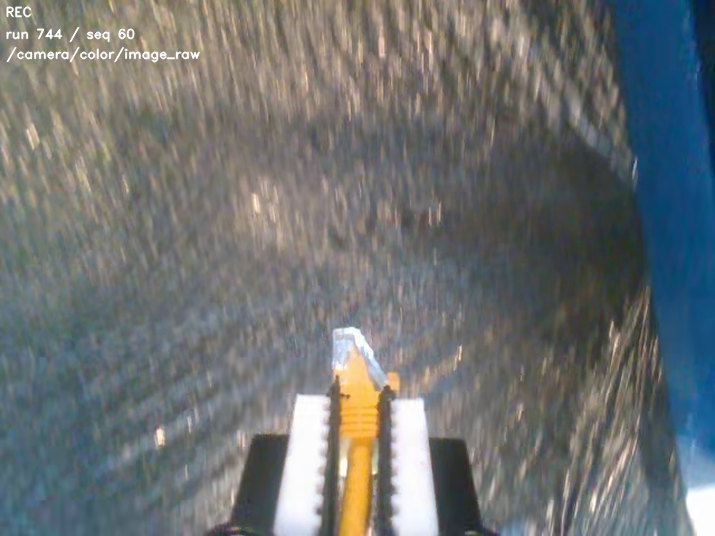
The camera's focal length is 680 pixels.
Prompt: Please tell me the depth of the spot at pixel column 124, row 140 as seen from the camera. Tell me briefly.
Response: 33.7 centimetres.

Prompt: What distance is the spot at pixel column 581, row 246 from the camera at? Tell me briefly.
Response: 38.7 centimetres, roughly.

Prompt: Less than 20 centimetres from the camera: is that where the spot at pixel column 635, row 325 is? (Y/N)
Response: N.

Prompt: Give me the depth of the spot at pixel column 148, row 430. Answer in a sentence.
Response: That's 33.7 centimetres.

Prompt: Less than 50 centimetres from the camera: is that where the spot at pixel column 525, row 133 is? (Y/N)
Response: Y.

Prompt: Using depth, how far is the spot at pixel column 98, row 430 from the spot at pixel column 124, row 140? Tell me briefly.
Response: Best guess: 14.2 centimetres.

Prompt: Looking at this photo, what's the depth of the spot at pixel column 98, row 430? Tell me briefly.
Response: Somewhere near 33.3 centimetres.

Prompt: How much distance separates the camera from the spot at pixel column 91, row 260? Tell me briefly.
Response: About 33.4 centimetres from the camera.

